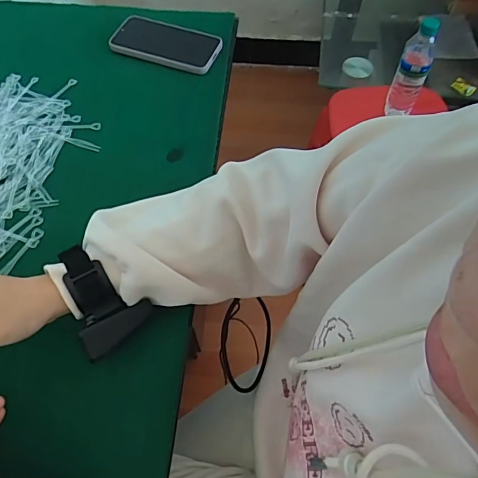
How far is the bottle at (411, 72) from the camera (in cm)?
89.7
